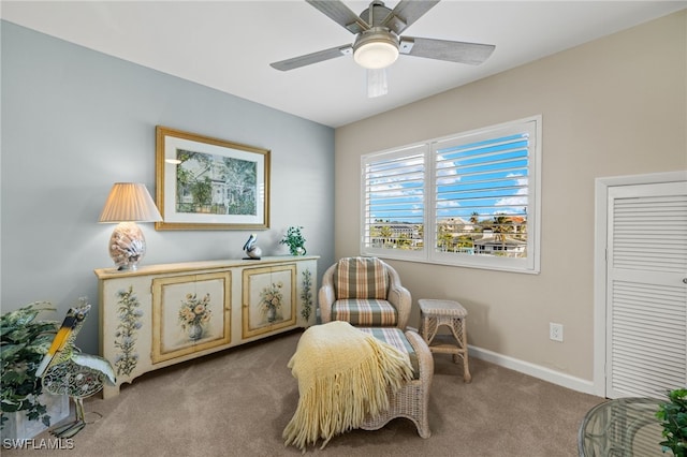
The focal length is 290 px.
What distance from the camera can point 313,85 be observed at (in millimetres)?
2834

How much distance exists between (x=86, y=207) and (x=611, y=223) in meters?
3.91

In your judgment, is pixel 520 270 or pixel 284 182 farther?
pixel 284 182

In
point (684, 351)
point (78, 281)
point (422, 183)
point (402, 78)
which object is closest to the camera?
point (684, 351)

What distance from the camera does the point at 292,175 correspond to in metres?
3.68

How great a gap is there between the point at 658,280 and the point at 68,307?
4.16m

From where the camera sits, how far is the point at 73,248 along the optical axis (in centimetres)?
223

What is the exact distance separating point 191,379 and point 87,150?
1.97 m

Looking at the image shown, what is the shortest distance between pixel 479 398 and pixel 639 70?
8.21ft

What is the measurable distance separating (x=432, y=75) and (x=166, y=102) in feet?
7.92

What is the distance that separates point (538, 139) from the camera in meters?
2.41

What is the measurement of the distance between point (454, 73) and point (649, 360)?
2565 millimetres

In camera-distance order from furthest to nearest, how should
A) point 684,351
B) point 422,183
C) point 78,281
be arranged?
1. point 422,183
2. point 78,281
3. point 684,351

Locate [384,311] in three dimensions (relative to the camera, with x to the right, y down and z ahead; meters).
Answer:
(0.35, 0.71, 2.49)

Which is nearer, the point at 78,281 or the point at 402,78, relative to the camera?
the point at 78,281

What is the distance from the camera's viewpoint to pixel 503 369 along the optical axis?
2.52 meters

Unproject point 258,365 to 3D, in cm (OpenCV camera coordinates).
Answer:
(-75, 120, 257)

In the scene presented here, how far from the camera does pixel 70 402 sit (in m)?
2.00

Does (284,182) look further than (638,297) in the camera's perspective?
Yes

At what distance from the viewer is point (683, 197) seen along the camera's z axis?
72.5 inches

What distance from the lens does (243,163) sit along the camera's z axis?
3.19 meters

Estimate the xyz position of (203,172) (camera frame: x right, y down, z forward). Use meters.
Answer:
(-1.38, -0.56, 2.89)

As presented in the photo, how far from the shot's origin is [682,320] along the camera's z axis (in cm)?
183
